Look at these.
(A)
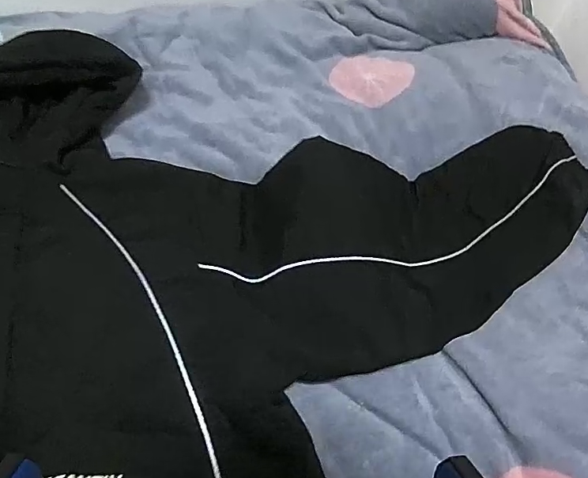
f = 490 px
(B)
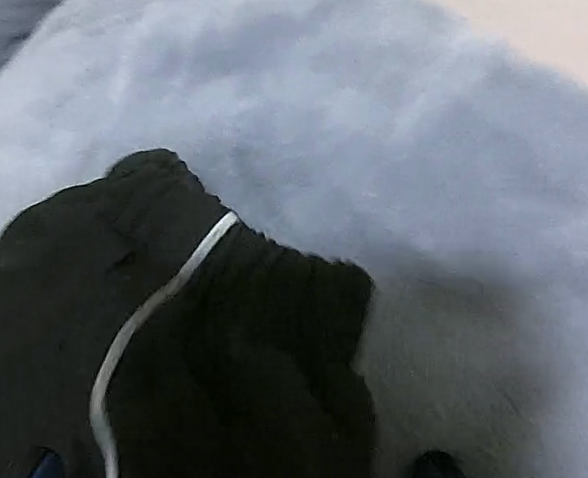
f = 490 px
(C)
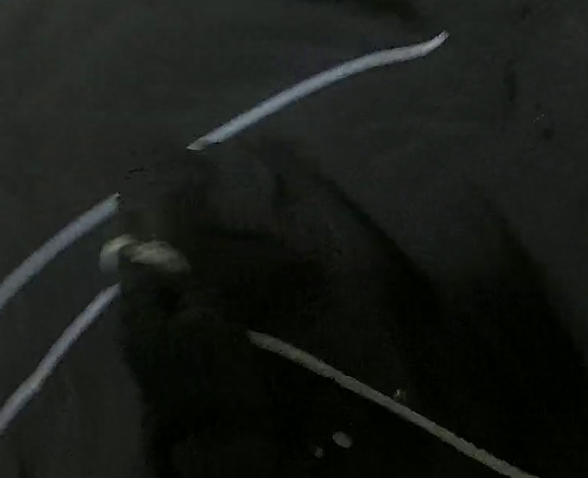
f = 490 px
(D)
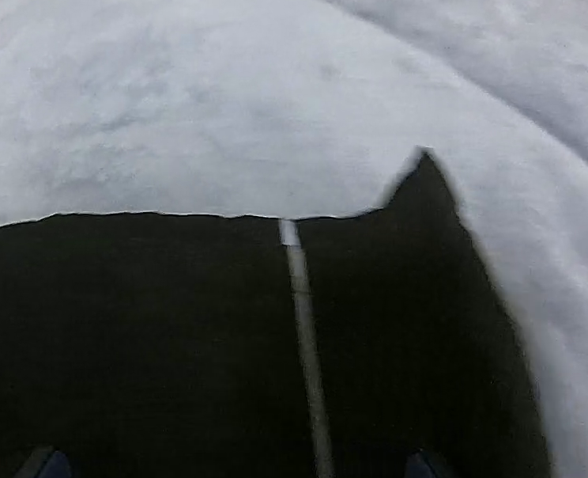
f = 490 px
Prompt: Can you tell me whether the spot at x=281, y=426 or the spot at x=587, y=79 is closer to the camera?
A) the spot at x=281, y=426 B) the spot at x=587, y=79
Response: A

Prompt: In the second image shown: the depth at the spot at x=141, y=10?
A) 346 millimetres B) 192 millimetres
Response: B

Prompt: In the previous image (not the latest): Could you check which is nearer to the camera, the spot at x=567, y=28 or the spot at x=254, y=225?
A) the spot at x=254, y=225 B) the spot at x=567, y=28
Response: A

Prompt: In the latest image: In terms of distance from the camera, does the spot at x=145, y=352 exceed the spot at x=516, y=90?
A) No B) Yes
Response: A

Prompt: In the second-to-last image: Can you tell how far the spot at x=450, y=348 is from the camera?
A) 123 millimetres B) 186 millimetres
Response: A

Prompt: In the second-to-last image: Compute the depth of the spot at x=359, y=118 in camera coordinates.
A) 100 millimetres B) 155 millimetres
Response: B

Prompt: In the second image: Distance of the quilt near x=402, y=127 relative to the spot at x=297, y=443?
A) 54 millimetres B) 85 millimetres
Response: B

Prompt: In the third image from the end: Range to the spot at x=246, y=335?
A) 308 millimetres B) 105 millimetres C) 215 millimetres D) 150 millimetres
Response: B

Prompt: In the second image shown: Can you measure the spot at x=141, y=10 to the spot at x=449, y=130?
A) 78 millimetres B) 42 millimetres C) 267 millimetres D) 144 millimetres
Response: D

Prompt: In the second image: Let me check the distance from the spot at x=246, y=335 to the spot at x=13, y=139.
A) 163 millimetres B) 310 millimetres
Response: A

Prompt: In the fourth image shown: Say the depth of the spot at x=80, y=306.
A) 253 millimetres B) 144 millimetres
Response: B

